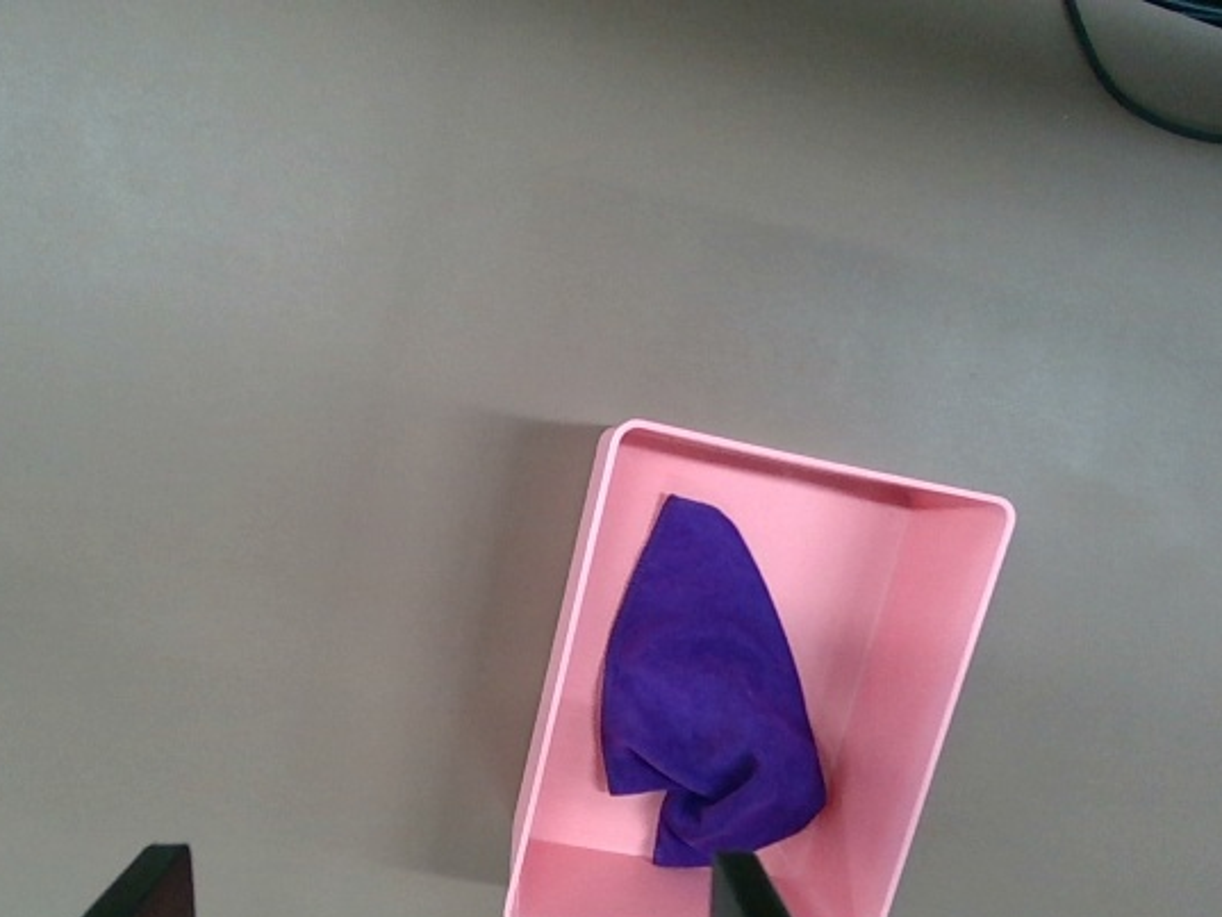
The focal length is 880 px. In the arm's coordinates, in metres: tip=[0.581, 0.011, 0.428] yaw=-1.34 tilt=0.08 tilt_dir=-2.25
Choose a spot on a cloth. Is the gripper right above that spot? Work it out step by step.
Cloth: at (704, 711)
Going straight down, the gripper lands at: (466, 525)
Offset right in the picture ≈ 0.155 m
Offset up in the picture ≈ -0.123 m
Picture right, in the arm's axes = (cos(yaw), sin(yaw)) = (cos(-1.34), sin(-1.34)) = (0.229, -0.973)
Picture up, in the arm's axes = (-sin(yaw), cos(yaw)) = (0.973, 0.229)
Move = offset right × picture right + offset up × picture up = 0.155 × (0.229, -0.973) + (-0.123) × (0.973, 0.229) = (-0.084, -0.179) m
Target = tip + move = (0.581, 0.011) + (-0.084, -0.179) = (0.497, -0.168) m
Distance to move = √((-0.084)² + (-0.179)²) = 0.198 m
Lined up (within 0.02 m)? 0.198 ≥ 0.02, so no
